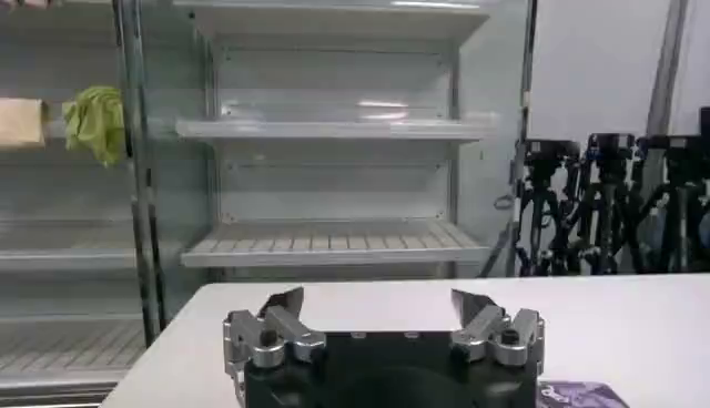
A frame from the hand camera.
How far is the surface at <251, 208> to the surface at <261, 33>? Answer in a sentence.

I'd say 0.62 metres.

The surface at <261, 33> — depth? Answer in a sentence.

The surface at <261, 33> sits about 1.22 metres away.

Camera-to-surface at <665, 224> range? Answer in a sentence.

It's about 1.35 metres away.

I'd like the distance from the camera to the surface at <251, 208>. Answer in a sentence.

I'd say 1.39 metres.

